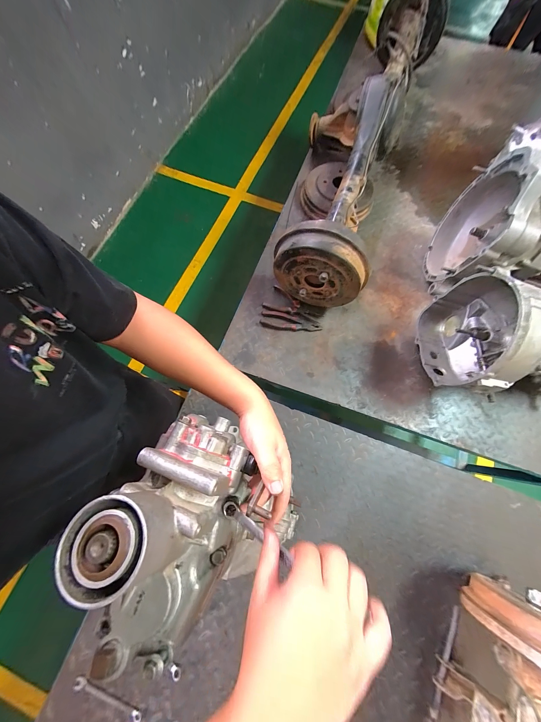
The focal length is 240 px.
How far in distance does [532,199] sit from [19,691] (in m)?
2.502

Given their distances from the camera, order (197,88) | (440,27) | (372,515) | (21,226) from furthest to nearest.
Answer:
(197,88), (440,27), (372,515), (21,226)

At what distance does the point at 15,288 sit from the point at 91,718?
0.867 m

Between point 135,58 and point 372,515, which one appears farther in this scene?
point 135,58

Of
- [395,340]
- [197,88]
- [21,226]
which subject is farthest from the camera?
[197,88]

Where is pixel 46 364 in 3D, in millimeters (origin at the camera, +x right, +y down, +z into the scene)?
(-225, 3, 246)

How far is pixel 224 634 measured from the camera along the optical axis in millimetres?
560

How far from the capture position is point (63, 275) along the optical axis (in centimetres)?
24.2

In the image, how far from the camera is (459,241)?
814mm

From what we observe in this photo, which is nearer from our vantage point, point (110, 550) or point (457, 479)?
point (110, 550)

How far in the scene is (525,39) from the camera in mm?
1278

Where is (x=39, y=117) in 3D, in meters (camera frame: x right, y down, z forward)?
(-1.128, -1.188, 1.193)

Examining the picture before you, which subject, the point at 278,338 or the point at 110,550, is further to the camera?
the point at 278,338

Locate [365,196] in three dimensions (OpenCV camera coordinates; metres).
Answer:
(0.338, -0.585, 0.867)

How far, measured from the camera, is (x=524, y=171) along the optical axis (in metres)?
0.547

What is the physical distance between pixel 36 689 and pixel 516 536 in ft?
6.493

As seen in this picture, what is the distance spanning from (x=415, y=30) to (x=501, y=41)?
2.648 ft

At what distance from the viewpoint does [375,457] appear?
65.7cm

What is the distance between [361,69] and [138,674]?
7.278ft

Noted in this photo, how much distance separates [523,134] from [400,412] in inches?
43.68

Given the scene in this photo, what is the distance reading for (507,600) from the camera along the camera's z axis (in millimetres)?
441

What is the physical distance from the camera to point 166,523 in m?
0.207

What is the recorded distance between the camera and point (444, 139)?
1069 mm
